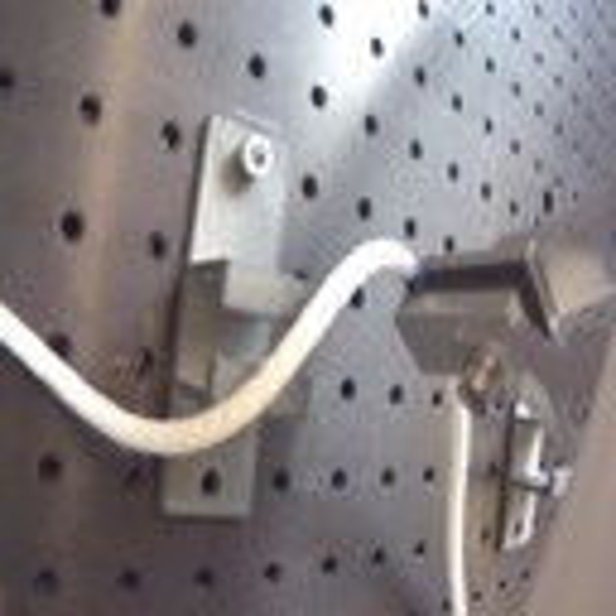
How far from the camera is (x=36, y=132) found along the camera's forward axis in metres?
0.114

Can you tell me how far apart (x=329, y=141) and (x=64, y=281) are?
0.093 m

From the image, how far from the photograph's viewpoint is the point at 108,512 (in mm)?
128

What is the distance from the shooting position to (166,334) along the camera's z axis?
137 millimetres

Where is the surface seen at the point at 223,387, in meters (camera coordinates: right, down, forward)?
(-0.021, 0.013, 0.118)

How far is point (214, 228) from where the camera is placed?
14.2cm

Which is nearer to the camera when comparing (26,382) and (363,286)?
(26,382)

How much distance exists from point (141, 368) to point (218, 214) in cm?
4.1

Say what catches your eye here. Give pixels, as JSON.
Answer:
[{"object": "metal clip", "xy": [228, 315]}, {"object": "cable", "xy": [238, 411]}]

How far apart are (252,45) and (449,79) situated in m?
0.097

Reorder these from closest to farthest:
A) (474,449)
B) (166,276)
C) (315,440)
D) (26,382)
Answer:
(26,382) → (166,276) → (315,440) → (474,449)

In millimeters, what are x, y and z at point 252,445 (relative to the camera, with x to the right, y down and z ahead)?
(-18, 30, 150)

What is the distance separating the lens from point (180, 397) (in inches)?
5.27

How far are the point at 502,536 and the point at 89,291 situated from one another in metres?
0.208

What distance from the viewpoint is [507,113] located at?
23.2cm

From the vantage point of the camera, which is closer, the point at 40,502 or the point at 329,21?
the point at 40,502

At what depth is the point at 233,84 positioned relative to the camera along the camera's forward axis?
5.80 inches

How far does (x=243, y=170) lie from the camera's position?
0.475 feet
